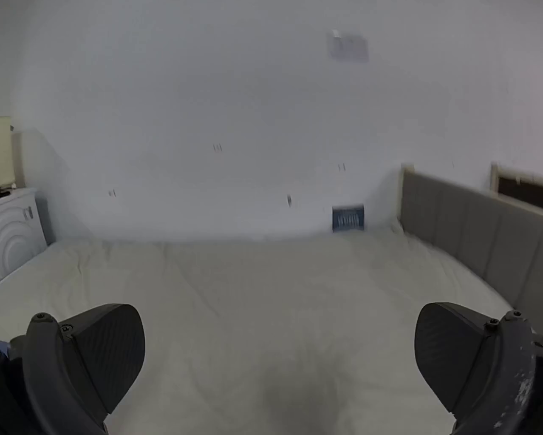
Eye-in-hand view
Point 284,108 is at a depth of 106 centimeters.
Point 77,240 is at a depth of 112 centimeters.
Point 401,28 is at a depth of 92 centimeters.
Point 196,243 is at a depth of 114 centimeters.
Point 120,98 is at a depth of 101 centimeters.
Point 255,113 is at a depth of 106 centimeters.
